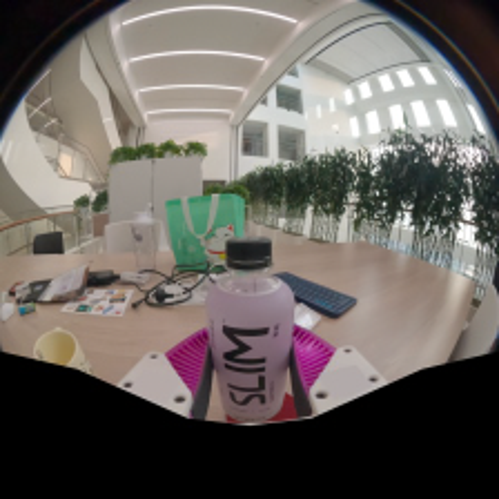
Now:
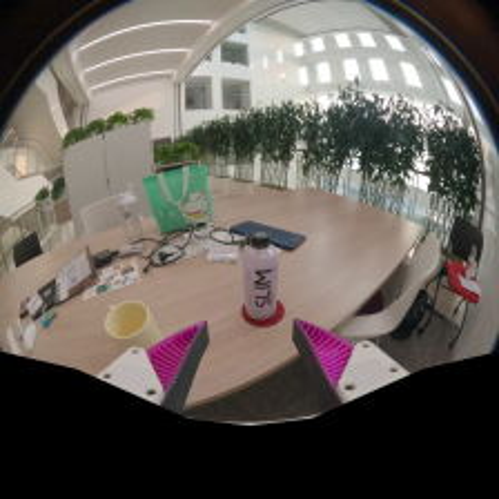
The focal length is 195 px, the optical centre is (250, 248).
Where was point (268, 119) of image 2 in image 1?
[321, 168]
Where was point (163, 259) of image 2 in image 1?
[160, 299]
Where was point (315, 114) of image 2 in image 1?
[368, 163]
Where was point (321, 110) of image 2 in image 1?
[374, 158]
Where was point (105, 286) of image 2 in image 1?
[87, 307]
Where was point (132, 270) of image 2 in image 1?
[122, 301]
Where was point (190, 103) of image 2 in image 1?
[247, 149]
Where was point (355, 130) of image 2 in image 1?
[407, 178]
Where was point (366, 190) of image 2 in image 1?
[417, 247]
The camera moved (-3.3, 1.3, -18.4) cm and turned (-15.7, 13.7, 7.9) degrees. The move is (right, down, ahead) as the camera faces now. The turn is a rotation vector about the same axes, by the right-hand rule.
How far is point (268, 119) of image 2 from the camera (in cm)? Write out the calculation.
In image 1: (321, 168)
Lens distortion: too large to triangulate
Depth by eye: about 269.1 cm
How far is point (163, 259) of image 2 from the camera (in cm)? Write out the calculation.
In image 1: (160, 299)
Lens distortion: too large to triangulate
Depth by eye: about 57.3 cm
